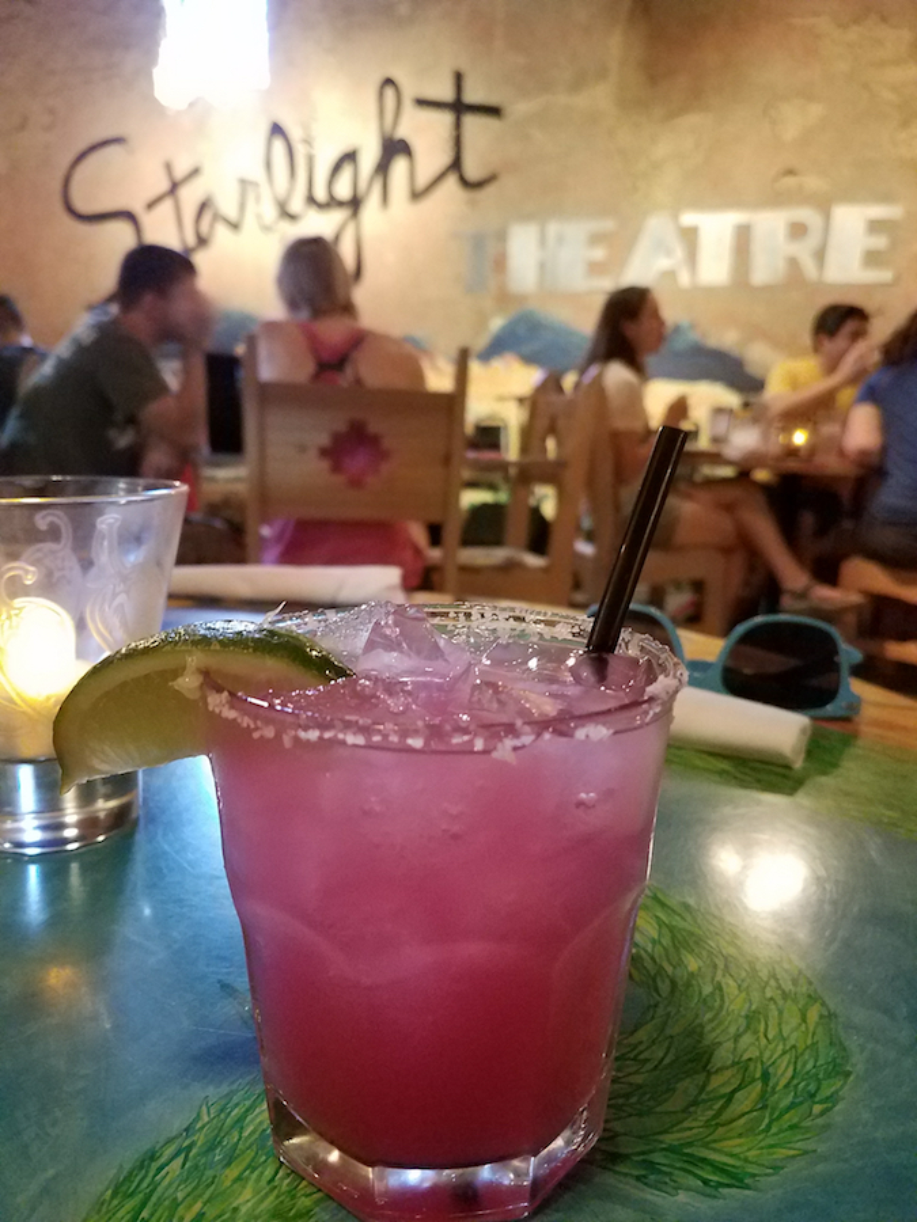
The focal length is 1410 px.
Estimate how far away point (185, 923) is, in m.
0.311
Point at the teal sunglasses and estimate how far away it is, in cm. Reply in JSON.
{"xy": [769, 663], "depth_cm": 49.2}
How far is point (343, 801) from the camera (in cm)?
23.8
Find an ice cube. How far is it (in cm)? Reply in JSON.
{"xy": [410, 648], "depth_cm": 27.5}
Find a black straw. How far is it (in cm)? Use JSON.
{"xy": [637, 539], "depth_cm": 27.1}
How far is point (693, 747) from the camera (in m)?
0.418
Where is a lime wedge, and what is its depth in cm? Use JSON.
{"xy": [169, 687], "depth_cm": 26.4}
